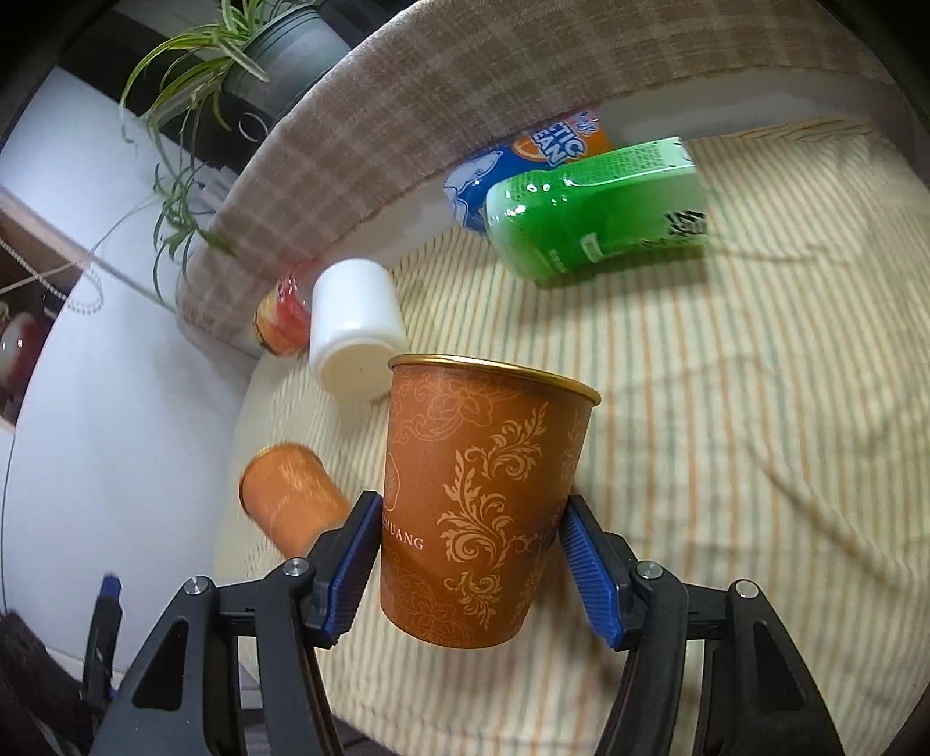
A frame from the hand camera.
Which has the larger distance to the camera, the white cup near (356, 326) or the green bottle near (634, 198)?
The white cup is further away.
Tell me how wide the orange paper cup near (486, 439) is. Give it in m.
It's about 0.052 metres across.
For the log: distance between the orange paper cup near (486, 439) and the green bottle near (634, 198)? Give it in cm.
Straight line: 14.2 centimetres.
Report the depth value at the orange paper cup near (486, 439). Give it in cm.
Maybe 8.7 centimetres.
